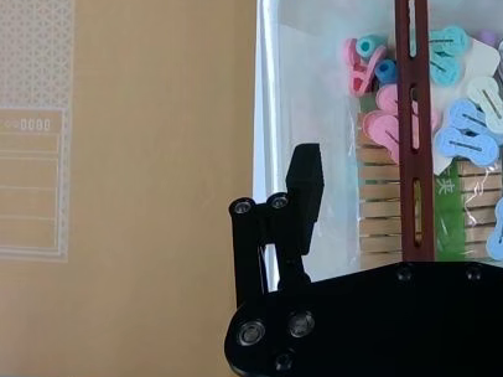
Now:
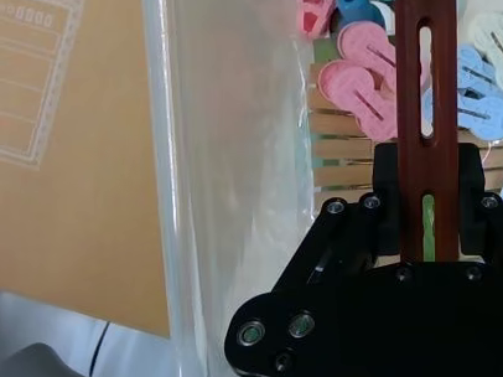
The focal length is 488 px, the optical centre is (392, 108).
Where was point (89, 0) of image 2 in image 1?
[75, 97]
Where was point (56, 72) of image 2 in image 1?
[62, 169]
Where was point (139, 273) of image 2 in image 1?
[172, 339]
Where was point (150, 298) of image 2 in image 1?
[187, 361]
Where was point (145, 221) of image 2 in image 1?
[166, 287]
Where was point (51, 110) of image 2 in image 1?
[66, 205]
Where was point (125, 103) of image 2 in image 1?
[125, 181]
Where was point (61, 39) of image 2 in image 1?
[60, 138]
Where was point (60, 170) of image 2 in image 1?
[84, 257]
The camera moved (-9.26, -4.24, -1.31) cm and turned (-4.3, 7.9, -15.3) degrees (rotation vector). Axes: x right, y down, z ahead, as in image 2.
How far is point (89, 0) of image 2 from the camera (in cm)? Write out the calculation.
Same point in image 1: (75, 97)
Lens distortion: small
With the camera's turn undone = (75, 97) rotated by (4.3, -7.9, 15.3) degrees = (-13, -46)
Disparity in x = -13 − 89 = -102 px
Pixels from centre = -13 − 392 = -405 px
Depth = (focal length × move right − pixels from centre × move ahead) / disparity = (488 × (-9.26) − (-405) × (-1.31)) / (-102) = (-4518.88 − 530.55) / (-102) = -5049.43 / (-102) = 49.5 cm
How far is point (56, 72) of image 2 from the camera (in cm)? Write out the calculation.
Same point in image 1: (62, 169)
Lens distortion: small
With the camera's turn undone = (62, 169) rotated by (4.3, -7.9, 15.3) degrees = (-46, 28)
Disparity in x = -46 − 56 = -102 px
Pixels from centre = -46 − 392 = -438 px
Depth = (focal length × move right − pixels from centre × move ahead) / disparity = (488 × (-9.26) − (-438) × (-1.31)) / (-102) = (-4518.88 − 573.78) / (-102) = -5092.66 / (-102) = 49.9 cm
